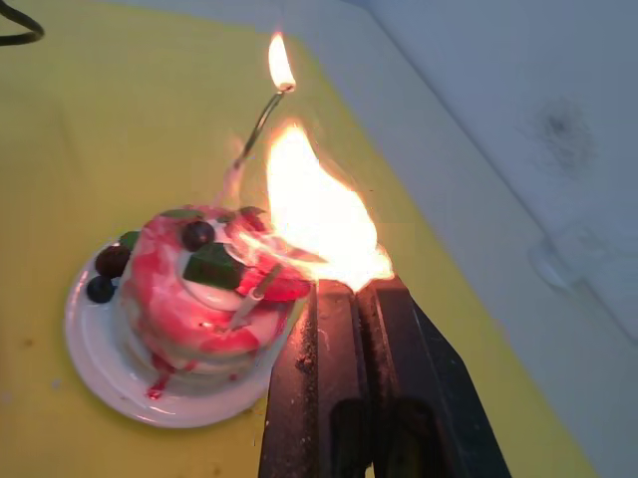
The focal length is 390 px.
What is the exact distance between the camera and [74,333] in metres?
0.192

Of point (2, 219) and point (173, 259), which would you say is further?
point (2, 219)

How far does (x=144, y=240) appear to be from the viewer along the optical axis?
0.594 ft

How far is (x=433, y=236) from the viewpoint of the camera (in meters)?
0.421

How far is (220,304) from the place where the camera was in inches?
6.72

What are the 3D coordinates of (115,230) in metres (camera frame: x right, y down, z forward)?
(-0.129, -0.004, 0.244)

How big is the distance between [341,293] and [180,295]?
111 millimetres

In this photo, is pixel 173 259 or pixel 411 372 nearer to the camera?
pixel 411 372

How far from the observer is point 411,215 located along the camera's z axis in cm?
42.2

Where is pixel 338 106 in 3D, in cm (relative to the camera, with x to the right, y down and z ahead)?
(2.3, -16.2, 48.4)

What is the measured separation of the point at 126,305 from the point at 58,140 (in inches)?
6.08

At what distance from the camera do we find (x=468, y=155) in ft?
2.079

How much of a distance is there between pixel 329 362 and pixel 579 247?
1.863 ft

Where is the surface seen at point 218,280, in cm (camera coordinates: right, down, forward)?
(-4.4, 1.9, 17.1)

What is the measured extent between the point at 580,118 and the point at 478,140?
155 mm

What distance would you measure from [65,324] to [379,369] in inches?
7.38

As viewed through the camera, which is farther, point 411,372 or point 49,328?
point 49,328

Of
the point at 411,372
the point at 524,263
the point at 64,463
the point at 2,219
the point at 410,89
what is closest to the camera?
the point at 411,372

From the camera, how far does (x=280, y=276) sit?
0.181 meters

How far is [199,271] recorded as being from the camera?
170 mm

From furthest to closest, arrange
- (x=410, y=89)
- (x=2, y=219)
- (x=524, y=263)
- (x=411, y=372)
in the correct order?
(x=410, y=89) > (x=524, y=263) > (x=2, y=219) > (x=411, y=372)

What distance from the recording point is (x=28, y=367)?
0.183 meters

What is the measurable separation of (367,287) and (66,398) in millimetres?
179
